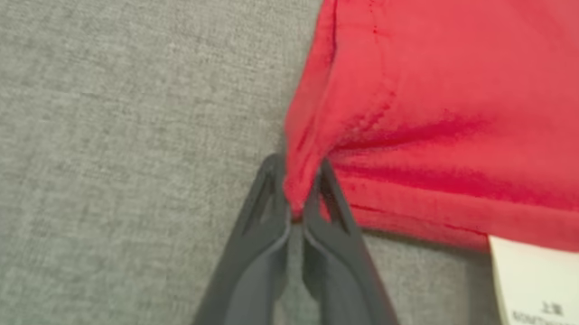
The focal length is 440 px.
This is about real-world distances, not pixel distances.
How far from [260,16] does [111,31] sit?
0.047 m

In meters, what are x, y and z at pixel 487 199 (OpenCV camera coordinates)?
(0.055, 0.010, 0.122)

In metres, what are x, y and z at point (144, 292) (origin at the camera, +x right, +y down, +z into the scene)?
(-0.029, 0.026, 0.090)

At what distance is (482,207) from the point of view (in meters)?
0.119

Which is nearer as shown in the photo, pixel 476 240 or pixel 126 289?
pixel 126 289

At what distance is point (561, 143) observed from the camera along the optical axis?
0.457 feet

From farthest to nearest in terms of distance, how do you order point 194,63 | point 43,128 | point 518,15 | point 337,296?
point 518,15 → point 194,63 → point 43,128 → point 337,296

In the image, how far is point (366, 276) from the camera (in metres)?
0.074

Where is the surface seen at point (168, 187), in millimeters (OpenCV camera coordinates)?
(-28, 5, 102)

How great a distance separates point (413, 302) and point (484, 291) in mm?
22

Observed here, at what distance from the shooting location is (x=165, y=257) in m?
0.094

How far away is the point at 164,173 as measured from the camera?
10.3 centimetres

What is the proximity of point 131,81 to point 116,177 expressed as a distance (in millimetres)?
29

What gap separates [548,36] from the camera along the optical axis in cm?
17.8

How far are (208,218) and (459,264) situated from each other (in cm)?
6.6

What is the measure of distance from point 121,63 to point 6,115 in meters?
0.031

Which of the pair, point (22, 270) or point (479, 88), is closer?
point (22, 270)

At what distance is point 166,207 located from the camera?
0.099m

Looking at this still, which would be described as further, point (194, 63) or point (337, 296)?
point (194, 63)

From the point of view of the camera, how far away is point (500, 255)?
0.367ft

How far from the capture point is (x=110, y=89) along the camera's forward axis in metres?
0.110

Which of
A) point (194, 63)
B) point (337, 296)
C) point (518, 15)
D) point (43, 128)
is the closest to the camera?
point (337, 296)

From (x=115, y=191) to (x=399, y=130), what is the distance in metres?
0.075
